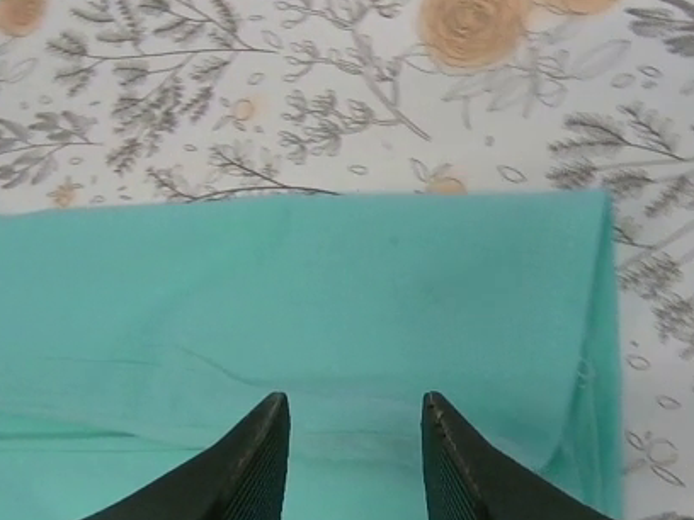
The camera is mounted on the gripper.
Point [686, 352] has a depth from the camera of 8.1 inches.
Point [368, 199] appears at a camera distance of 10.0 inches.
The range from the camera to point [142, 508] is 3.2 inches.
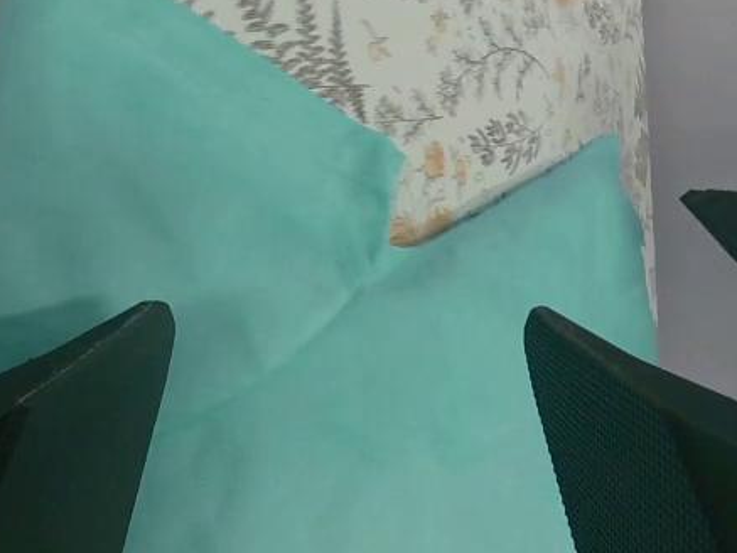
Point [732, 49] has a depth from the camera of 25.9 inches.
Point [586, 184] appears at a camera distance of 18.9 inches.
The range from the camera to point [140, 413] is 5.2 inches.
